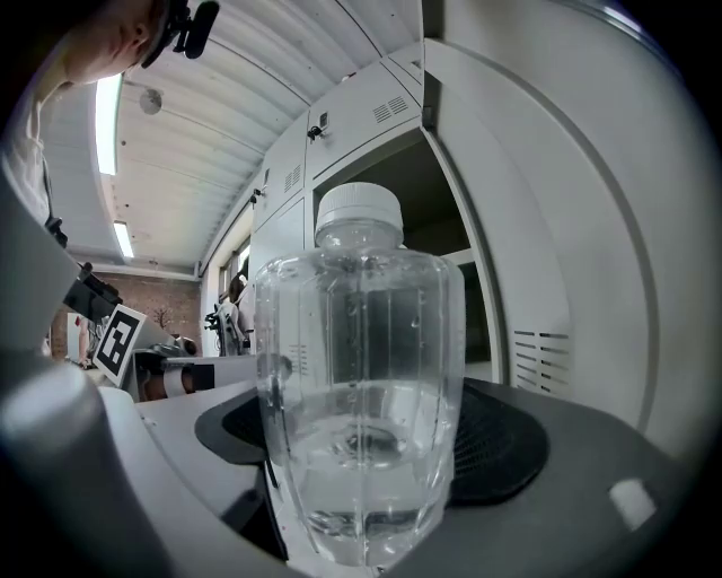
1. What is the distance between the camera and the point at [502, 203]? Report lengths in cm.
Roughly 11.4 cm.
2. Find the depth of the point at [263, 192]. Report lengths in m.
The point at [263, 192] sits about 0.481 m away.
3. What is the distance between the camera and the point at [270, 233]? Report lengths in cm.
41.3 cm.
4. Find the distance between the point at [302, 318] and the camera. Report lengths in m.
Approximately 0.064 m.
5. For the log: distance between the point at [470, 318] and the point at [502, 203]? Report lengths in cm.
Straight line: 46.1 cm.
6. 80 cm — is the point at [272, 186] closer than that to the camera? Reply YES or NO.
YES
